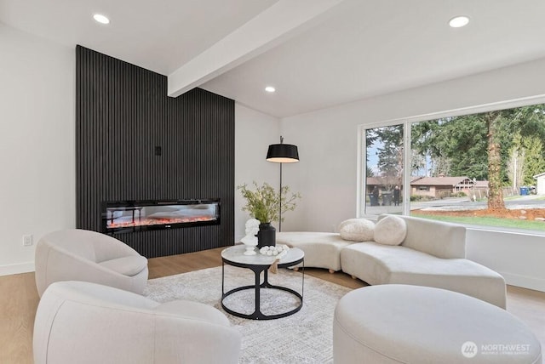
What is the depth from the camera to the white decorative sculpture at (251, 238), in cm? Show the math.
Edges: (252, 218), (247, 255)
True span parallel to the image plane ≈ 36.4 cm
Span in pixels = √((252 - 247)² + (255 - 218)²) = 37 px
Focal length ≈ 290 px
Depth = focal length · true span / span in pixels = 290 · 36.4 / 37 = 285.3 cm
